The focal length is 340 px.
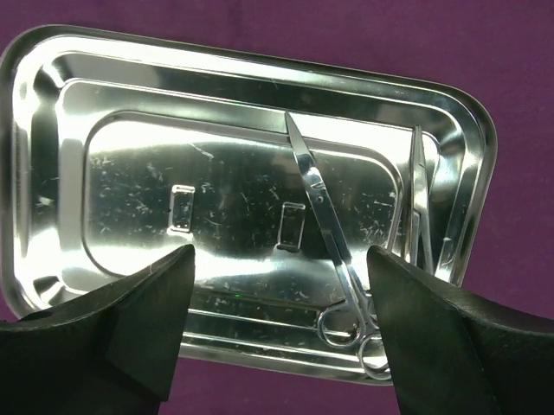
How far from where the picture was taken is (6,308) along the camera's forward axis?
0.196 meters

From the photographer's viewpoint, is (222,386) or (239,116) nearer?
(239,116)

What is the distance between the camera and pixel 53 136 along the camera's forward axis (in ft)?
0.565

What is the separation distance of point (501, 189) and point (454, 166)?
0.032 meters

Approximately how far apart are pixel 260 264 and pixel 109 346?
0.114 meters

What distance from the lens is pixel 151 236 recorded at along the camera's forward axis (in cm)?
18.4

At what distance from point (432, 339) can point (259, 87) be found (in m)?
0.133

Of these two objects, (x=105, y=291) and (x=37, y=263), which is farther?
(x=37, y=263)

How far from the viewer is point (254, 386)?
20.5 cm

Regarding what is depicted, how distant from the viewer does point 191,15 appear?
6.41 inches

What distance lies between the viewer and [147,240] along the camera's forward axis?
0.184 meters

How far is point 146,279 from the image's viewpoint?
10.1cm

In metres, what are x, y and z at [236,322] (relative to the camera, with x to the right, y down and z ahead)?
(-0.027, 0.062, 0.193)

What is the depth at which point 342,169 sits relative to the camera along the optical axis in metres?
0.174

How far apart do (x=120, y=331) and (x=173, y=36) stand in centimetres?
14.4

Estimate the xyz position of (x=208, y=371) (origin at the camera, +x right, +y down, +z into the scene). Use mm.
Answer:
(-46, 95, 203)

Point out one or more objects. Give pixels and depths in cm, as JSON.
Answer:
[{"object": "slim forceps", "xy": [422, 203], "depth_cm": 17.4}, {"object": "tray", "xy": [130, 173], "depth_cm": 17.7}]

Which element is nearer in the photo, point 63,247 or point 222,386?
point 63,247
